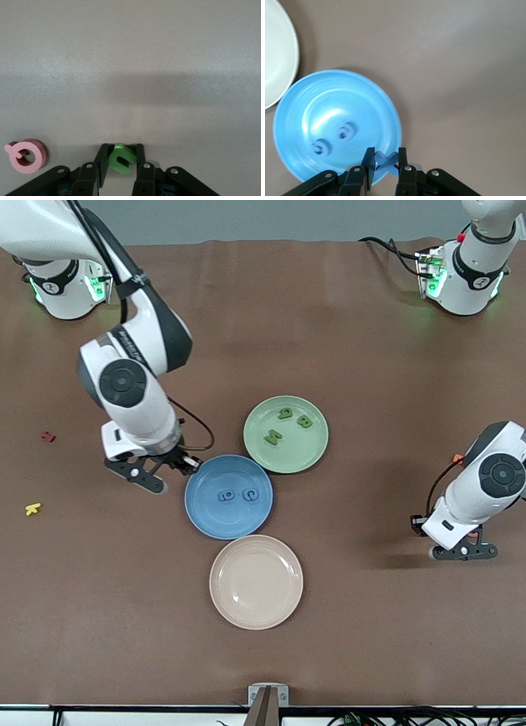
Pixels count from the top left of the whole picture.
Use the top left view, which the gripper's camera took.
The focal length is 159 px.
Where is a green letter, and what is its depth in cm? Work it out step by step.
Pixel: (122, 157)
Edges: (115, 170), (128, 148)
Apparent span = sqrt((128 - 115)^2 + (170 - 148)^2) = 26 px
Real span ≈ 2.4 cm
Depth = focal length * real span / apparent span = 159 * 2.4 / 26 = 14.7 cm
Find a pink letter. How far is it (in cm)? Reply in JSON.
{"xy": [26, 155], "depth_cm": 15.9}
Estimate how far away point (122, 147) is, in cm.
15.1
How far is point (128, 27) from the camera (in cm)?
14.6
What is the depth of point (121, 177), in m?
0.16
